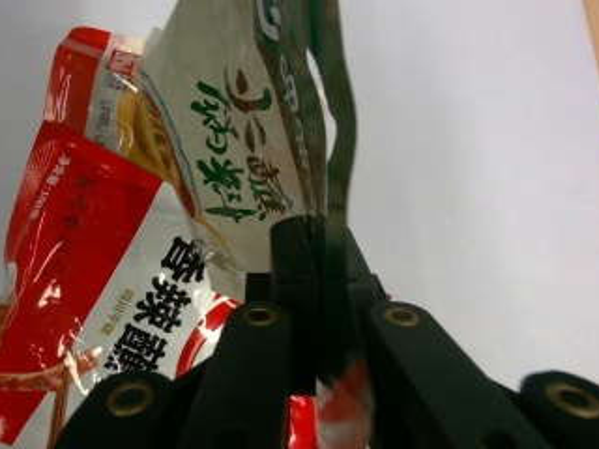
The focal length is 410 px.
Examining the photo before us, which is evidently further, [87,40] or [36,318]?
[87,40]

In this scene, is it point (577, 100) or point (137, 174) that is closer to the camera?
point (137, 174)

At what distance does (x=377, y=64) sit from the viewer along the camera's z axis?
0.983 feet

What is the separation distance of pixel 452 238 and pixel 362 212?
73 millimetres

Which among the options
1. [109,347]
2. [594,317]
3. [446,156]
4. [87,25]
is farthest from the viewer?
[594,317]

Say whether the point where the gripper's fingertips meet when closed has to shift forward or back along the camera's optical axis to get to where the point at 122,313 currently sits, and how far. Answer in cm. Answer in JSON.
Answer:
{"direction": "forward", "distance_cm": 9.9}

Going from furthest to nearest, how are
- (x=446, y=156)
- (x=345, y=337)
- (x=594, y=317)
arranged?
(x=594, y=317)
(x=446, y=156)
(x=345, y=337)

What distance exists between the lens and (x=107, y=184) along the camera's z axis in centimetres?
21.3

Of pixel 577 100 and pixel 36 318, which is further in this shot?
pixel 577 100

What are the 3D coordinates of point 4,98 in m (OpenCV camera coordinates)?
(-0.165, -0.071, 0.215)

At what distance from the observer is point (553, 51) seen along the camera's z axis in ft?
1.179

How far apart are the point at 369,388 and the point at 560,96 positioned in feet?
1.250

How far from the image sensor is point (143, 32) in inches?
9.67

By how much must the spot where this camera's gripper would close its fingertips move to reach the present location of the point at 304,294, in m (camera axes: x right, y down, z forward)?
(0.000, 0.007, -0.034)

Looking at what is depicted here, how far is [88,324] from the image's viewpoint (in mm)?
202

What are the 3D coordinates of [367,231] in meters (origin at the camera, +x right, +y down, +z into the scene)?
(0.045, 0.004, 0.277)

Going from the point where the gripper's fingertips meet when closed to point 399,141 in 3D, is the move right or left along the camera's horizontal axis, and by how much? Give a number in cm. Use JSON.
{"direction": "right", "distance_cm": 7.0}

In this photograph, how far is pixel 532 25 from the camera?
14.04 inches

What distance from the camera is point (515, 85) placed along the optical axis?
1.118 feet

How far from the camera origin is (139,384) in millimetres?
54

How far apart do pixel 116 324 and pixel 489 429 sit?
0.672 feet

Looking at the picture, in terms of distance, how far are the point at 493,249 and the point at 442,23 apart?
0.591 ft

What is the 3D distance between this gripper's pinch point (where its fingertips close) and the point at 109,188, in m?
0.147

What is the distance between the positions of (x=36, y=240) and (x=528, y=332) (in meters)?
0.329

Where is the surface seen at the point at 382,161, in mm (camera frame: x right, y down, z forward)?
(58, -44, 289)

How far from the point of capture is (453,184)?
30.6cm

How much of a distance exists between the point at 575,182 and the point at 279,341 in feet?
1.204
